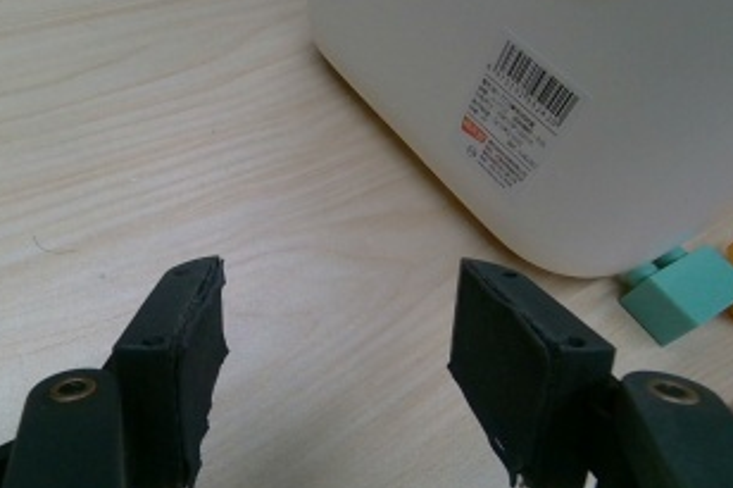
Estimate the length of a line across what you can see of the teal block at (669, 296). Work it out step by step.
True size: about 3.4 cm
Edge pixels: (637, 318), (724, 260)
Size in the image = sqrt((724 - 637)^2 + (318 - 260)^2) = 105 px
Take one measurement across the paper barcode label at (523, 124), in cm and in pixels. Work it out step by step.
True size: about 2.7 cm
Edge pixels: (474, 91), (553, 144)
Size in the image = sqrt((553 - 474)^2 + (144 - 91)^2) = 95 px
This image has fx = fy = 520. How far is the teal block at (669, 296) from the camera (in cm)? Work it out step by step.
Depth = focal length * true size / size in the image = 520 * 3.4 / 105 = 16.8 cm
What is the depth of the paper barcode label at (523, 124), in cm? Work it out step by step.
Depth = focal length * true size / size in the image = 520 * 2.7 / 95 = 14.8 cm
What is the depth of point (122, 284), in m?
0.153
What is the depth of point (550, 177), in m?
0.139
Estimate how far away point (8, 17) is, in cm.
21.7
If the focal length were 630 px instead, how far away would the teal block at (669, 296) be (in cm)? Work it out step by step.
Depth = focal length * true size / size in the image = 630 * 3.4 / 105 = 20.4 cm
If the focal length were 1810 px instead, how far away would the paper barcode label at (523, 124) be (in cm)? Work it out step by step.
Depth = focal length * true size / size in the image = 1810 * 2.7 / 95 = 51.4 cm
